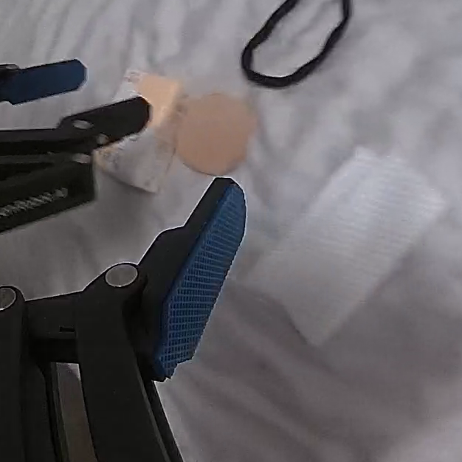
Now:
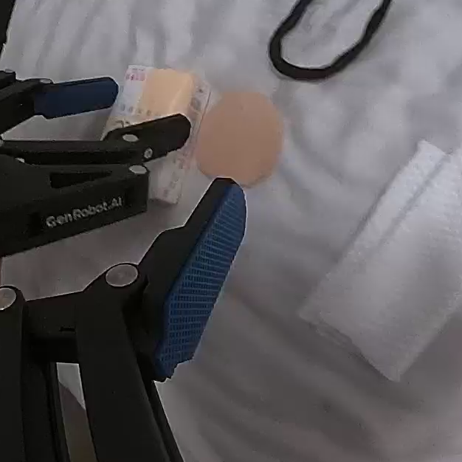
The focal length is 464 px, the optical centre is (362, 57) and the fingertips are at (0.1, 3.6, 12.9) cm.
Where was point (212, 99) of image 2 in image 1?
[194, 101]
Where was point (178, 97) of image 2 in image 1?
[168, 103]
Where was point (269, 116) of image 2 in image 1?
[239, 117]
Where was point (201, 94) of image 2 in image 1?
[185, 99]
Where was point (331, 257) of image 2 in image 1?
[275, 238]
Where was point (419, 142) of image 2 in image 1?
[356, 147]
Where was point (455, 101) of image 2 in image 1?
[392, 113]
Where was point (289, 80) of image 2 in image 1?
[257, 86]
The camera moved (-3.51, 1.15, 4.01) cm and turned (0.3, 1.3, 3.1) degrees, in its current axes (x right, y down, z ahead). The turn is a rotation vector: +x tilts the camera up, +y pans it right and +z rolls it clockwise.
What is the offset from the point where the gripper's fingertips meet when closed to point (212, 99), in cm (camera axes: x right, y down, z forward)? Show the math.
In image 1: (194, 101)
Lens distortion: too large to triangulate
Depth by eye ≈ 26.6 cm
Right of the camera ≈ -8.9 cm
Down from the camera ≈ 2.5 cm
Offset = (right, down, depth) - fingertips = (-8.9, 2.5, 26.6) - (0.1, 3.6, 12.9) = (-9.0, -1.1, 13.7) cm
Between the fingers? no
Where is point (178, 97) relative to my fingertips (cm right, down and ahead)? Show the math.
In image 1: (168, 103)
Lens distortion: too large to triangulate
Depth by eye ≈ 24.2 cm
Right of the camera ≈ -10.1 cm
Down from the camera ≈ 2.3 cm
Offset = (right, down, depth) - fingertips = (-10.1, 2.3, 24.2) - (0.1, 3.6, 12.9) = (-10.2, -1.3, 11.3) cm
Between the fingers? no
